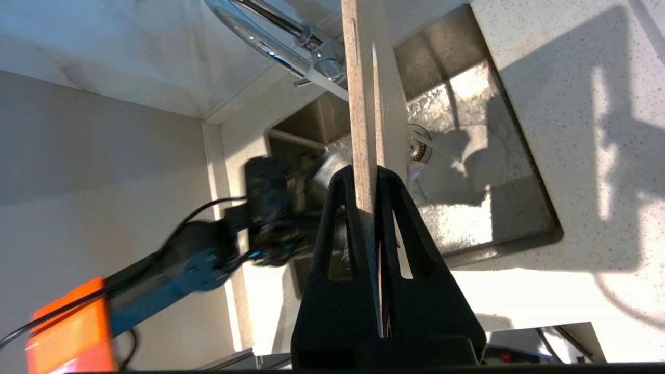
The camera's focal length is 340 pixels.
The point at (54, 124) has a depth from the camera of 66 cm.
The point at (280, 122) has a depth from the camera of 82 cm.
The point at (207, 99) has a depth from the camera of 87 cm.
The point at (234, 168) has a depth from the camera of 91 cm.
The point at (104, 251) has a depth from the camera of 65 cm.
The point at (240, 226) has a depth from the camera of 35 cm.
